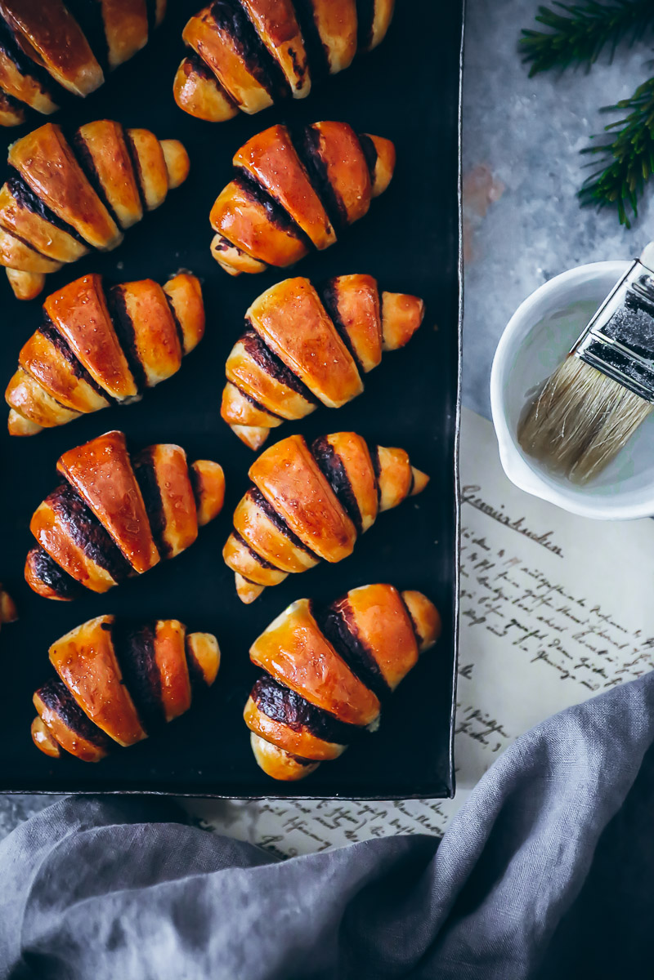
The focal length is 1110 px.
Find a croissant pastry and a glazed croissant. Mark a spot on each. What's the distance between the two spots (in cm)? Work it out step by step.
Croissant pastry: at (311, 349), depth ≈ 52.4 cm
Glazed croissant: at (313, 505), depth ≈ 52.2 cm
Offset in the image plane ≈ 7.3 cm
Depth offset = 52.4 − 52.2 = 0.2 cm
Straight-line distance = √(offset in the image plane² + depth offset²) = √(7.3² + 0.2²) = 7.3 cm
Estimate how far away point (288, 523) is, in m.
0.53
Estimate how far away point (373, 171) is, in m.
0.53
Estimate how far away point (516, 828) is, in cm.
54.6
